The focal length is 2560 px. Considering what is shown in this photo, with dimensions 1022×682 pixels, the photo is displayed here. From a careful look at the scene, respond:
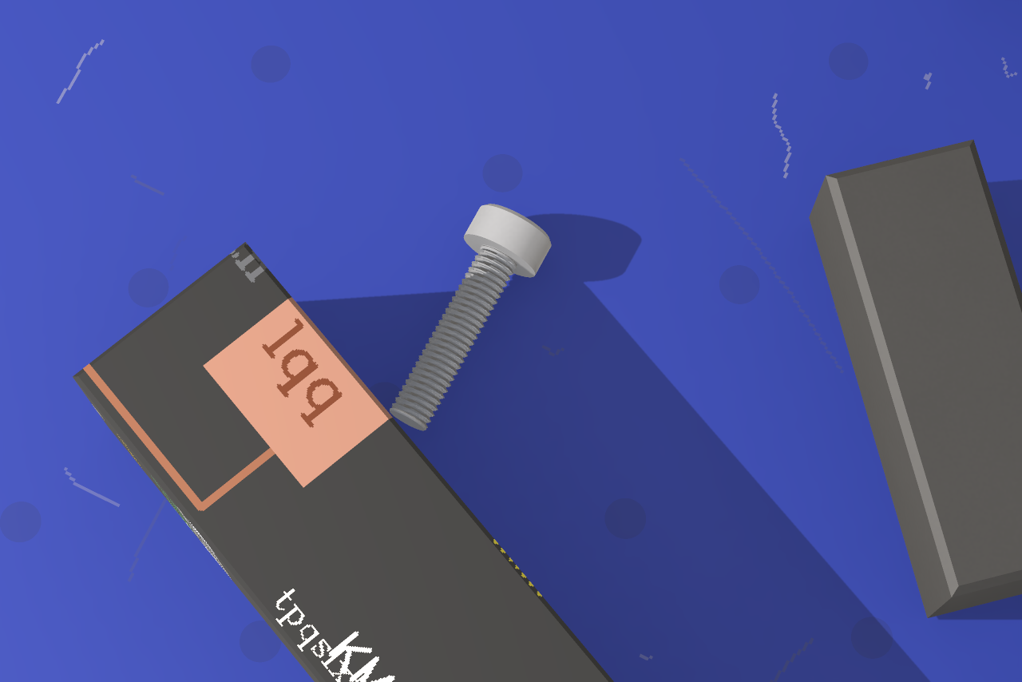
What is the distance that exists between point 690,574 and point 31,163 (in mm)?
148

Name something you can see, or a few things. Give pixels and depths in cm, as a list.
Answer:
- block (935, 360): 45.1 cm

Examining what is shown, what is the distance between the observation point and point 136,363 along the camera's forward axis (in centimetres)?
43.6

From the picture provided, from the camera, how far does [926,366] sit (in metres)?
0.450

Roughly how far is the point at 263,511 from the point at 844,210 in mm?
117

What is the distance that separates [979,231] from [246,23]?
14.7cm

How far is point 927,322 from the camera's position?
17.81 inches

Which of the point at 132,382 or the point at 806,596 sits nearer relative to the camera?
the point at 132,382

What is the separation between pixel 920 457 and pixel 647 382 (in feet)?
0.190

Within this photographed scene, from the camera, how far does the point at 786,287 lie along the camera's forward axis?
0.484m

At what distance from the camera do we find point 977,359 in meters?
0.451

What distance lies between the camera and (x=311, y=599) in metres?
0.427

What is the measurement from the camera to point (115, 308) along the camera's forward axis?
1.583ft

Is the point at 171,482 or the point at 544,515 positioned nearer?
the point at 171,482

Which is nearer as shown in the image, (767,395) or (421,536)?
(421,536)

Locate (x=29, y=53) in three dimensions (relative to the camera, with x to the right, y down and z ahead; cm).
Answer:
(-9.3, -5.6, 49.5)

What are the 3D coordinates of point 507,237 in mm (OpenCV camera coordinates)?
(-1, -19, 470)

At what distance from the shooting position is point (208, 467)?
432 millimetres
